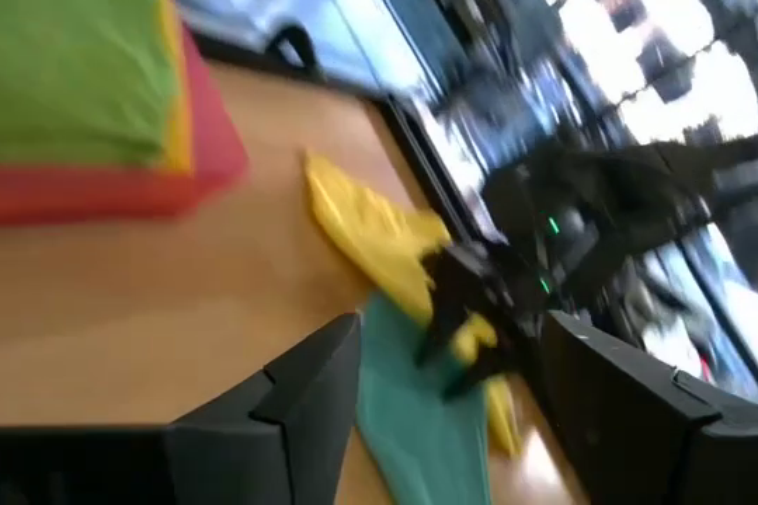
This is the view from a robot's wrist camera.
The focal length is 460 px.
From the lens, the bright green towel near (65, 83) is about 24.8 centimeters away.
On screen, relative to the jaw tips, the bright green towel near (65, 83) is higher.
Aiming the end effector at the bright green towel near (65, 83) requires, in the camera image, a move up.
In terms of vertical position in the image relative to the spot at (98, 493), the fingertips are further up.
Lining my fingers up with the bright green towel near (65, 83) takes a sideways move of 19.8 centimeters to the left.
